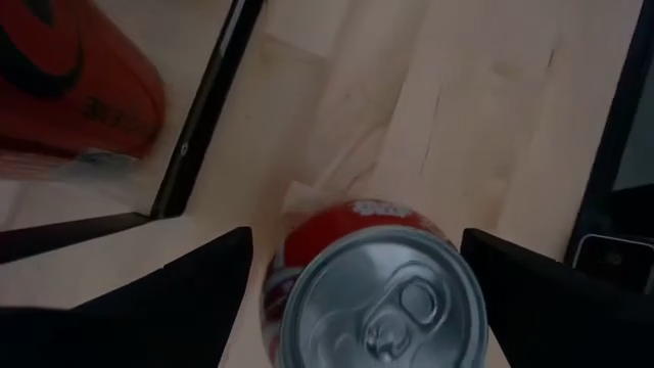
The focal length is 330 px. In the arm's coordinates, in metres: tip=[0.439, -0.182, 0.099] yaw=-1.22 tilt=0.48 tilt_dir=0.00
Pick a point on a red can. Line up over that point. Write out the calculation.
Red can: at (383, 296)
Where the gripper would land: (360, 244)
Gap right in the picture: about 0.002 m
Gap up in the picture: about -0.012 m
Picture right, in the arm's axes = (cos(yaw), sin(yaw)) = (cos(-1.22), sin(-1.22)) = (0.344, -0.939)
Picture up, in the arm's axes = (-sin(yaw), cos(yaw)) = (0.939, 0.344)
Move = gap right * picture right + gap up * picture up = 0.002 * (0.344, -0.939) + (-0.012) * (0.939, 0.344) = (-0.011, -0.006) m
New position = tip + move = (0.439, -0.182) + (-0.011, -0.006) = (0.428, -0.188) m
Distance to move = sqrt((-0.011)^2 + (-0.006)^2) = 0.013 m
Lined up already (within 0.02 m)? 0.013 < 0.02, so yes
